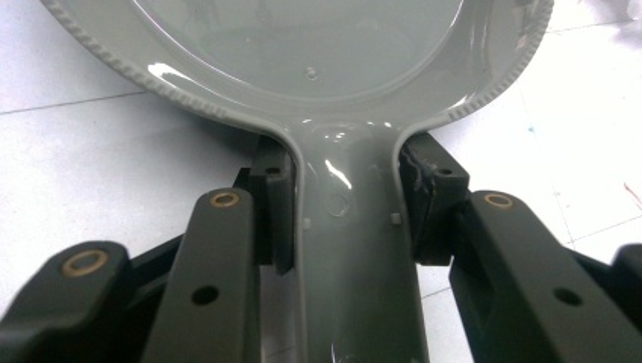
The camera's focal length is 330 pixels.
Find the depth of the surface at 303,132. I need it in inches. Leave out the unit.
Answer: 3.9
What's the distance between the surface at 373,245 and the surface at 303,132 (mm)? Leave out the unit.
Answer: 39
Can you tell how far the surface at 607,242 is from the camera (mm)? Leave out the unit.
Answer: 138
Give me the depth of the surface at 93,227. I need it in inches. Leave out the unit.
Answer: 3.9
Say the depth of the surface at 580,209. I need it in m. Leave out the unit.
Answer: 0.138
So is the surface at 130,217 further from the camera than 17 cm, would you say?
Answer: nope
